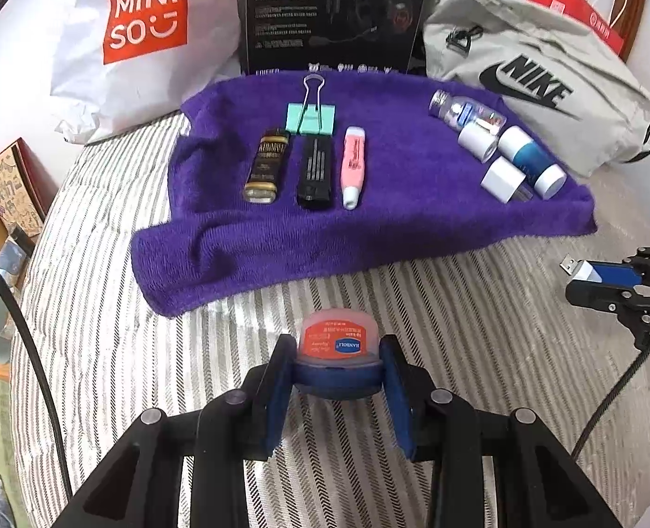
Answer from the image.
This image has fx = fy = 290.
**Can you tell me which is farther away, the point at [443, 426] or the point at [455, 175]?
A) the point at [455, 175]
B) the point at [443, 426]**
A

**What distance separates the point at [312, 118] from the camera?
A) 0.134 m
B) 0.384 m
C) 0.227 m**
C

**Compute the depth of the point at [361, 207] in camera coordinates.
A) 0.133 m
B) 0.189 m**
B

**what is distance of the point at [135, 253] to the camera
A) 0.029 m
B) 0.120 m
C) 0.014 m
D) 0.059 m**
B

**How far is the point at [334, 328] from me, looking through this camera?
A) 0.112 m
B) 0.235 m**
A

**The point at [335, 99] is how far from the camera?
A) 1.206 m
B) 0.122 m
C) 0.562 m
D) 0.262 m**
D

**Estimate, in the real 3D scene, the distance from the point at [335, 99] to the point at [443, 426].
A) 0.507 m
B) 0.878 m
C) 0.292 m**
C

